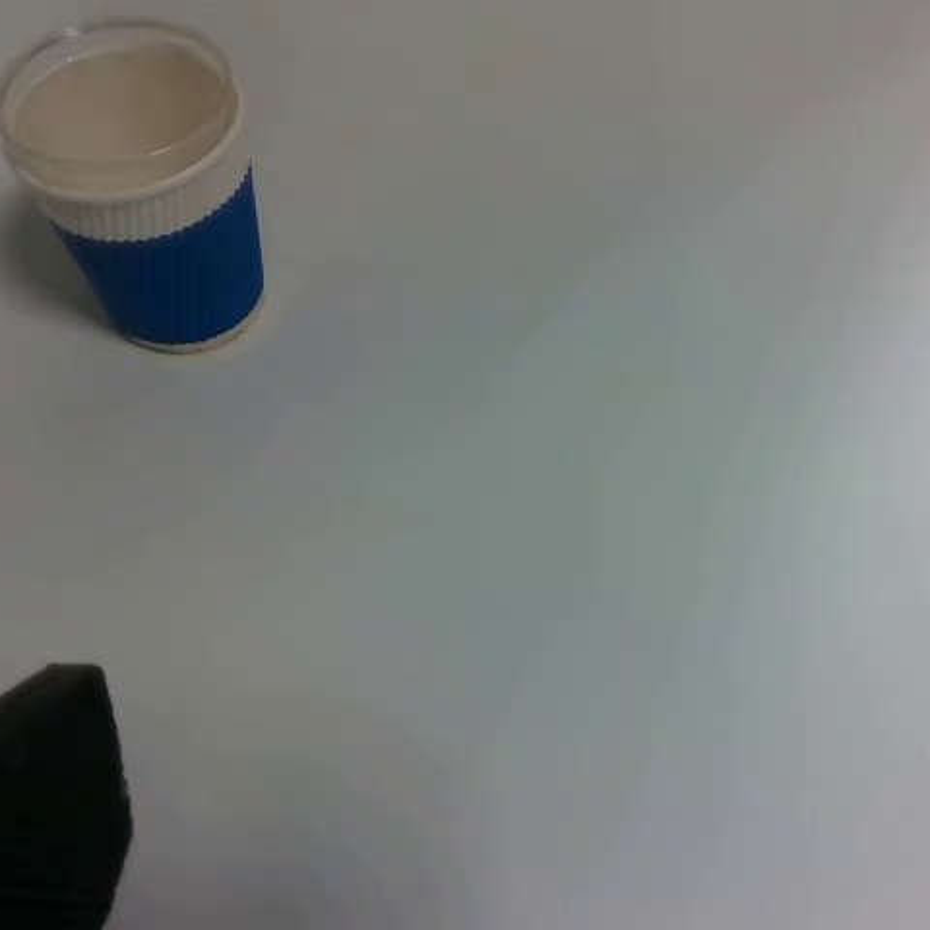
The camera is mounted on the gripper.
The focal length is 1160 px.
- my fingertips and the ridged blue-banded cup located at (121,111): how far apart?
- 34.1 centimeters
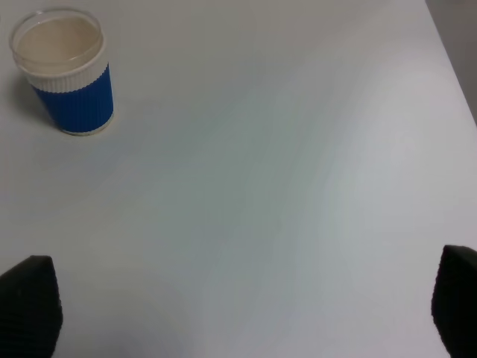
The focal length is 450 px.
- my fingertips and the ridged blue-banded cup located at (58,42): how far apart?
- 34.1 centimeters
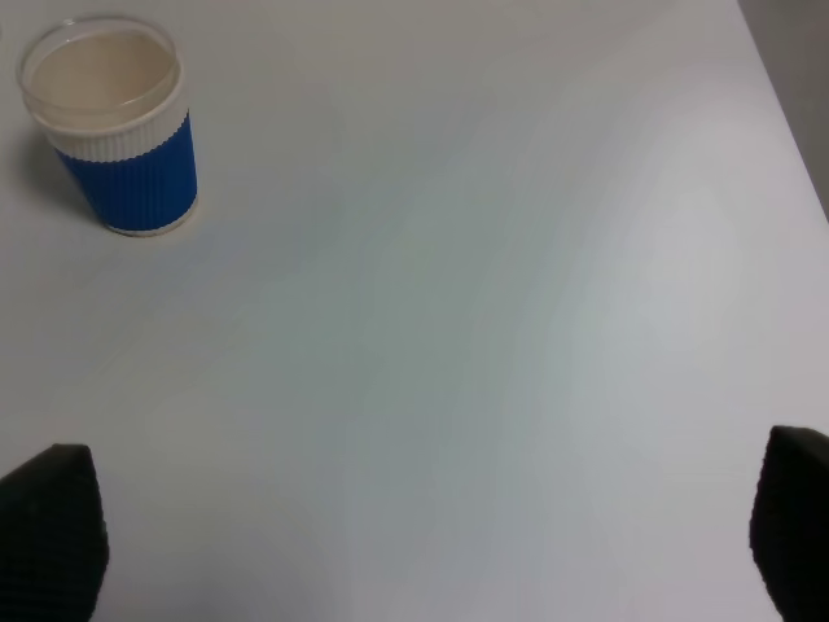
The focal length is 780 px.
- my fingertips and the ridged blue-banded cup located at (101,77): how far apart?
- 34.0 centimeters
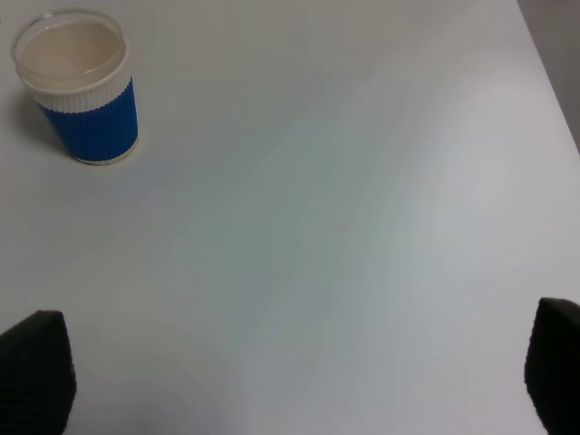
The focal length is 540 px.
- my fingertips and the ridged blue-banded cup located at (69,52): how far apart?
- 34.1 centimeters
